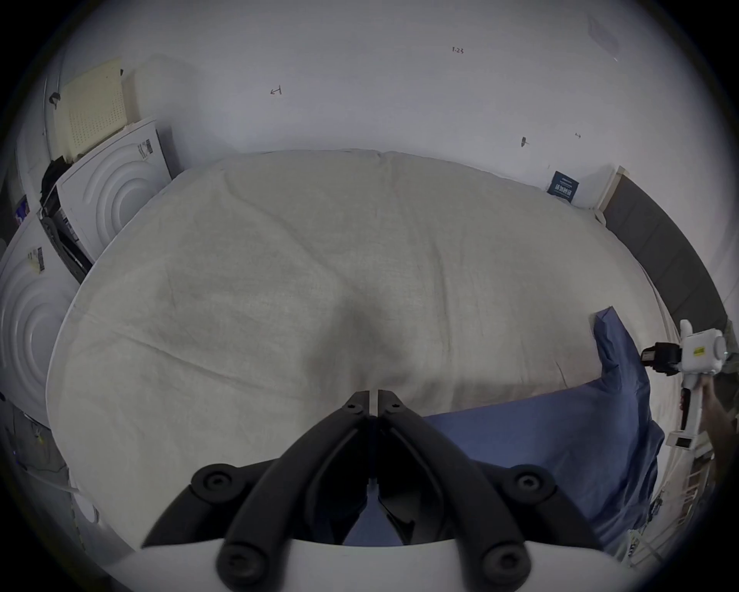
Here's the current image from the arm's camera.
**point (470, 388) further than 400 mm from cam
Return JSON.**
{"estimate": false}

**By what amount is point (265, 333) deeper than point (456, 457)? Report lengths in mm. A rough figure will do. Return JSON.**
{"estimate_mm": 175}

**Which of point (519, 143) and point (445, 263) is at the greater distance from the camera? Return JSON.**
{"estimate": "point (519, 143)"}

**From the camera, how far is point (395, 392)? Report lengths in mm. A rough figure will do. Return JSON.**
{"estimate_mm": 202}

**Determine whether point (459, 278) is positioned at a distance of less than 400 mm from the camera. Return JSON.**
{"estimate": true}

